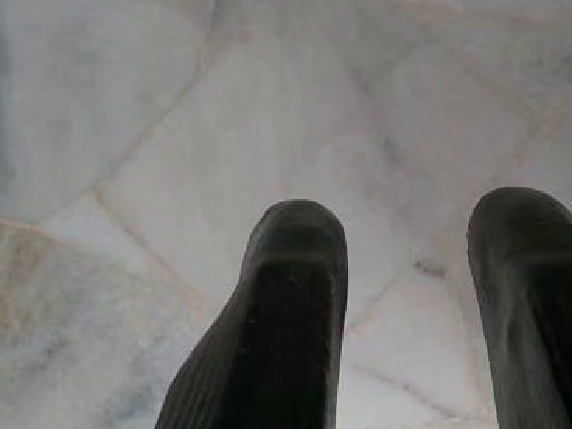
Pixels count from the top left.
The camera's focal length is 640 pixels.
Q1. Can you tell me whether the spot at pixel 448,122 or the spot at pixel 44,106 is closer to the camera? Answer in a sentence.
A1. Pretty sure it's the spot at pixel 448,122.

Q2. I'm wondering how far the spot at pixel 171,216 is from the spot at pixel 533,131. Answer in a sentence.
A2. I get 39.8 centimetres.

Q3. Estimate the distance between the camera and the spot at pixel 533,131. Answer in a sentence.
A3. I'd say 60.9 centimetres.

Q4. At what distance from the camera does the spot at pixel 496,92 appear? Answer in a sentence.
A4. The spot at pixel 496,92 sits about 62.1 centimetres away.

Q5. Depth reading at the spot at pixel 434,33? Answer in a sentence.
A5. That's 64.0 centimetres.

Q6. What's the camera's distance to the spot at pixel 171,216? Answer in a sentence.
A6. It's roughly 72.3 centimetres from the lens.

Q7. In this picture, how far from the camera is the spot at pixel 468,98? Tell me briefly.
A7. Looks like 62.8 centimetres.

